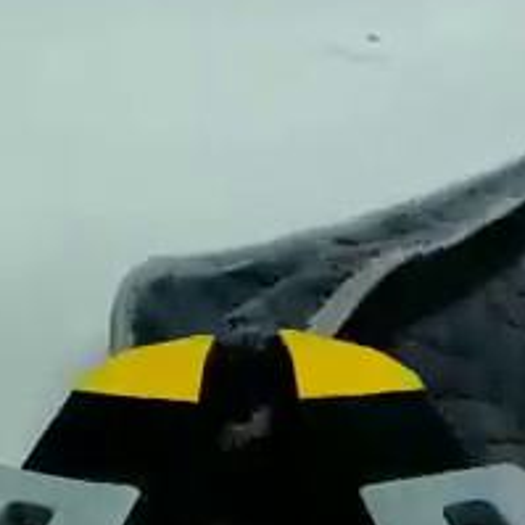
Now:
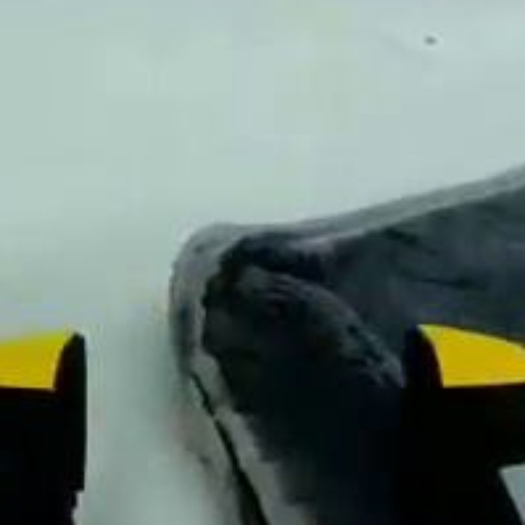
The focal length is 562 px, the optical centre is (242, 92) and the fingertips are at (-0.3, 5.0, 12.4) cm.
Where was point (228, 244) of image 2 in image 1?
[157, 276]
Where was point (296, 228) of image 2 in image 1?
[230, 250]
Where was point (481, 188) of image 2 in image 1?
[424, 205]
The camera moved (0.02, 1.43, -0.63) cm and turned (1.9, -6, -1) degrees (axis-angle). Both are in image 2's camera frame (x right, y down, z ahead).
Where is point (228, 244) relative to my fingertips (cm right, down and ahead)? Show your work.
Match in image 1: (157, 276)
Lens distortion: too large to triangulate
Depth by eye ≈ 17.1 cm
Right of the camera ≈ -0.4 cm
Down from the camera ≈ 4.8 cm
From the fingertips = (right, down, depth) - fingertips = (-0.4, 4.8, 17.1) - (-0.3, 5.0, 12.4) = (-0.1, -0.2, 4.7) cm
Between the fingers? no
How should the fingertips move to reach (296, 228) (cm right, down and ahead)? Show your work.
Match in image 1: (230, 250)
Lens distortion: small
With the camera's turn undone = (230, 250) rotated by (-1.9, 6, 1) degrees = (286, 271)
Parallax in y = 271 - 228 = 43 px
Pixels from centre = 271 - 92 = 179 px
Depth = (focal length * move down - pixels from centre * move ahead) / parallax = (562 * 1.43 - 179 * (-0.63)) / 43 = (803.66 - (-112.77)) / 43 = 916.43 / 43 = 21.3 cm
Right of the camera ≈ 2.1 cm
Down from the camera ≈ 5.3 cm
From the fingertips = (right, down, depth) - fingertips = (2.1, 5.3, 21.3) - (-0.3, 5.0, 12.4) = (2.4, 0.3, 8.9) cm
Between the fingers? no
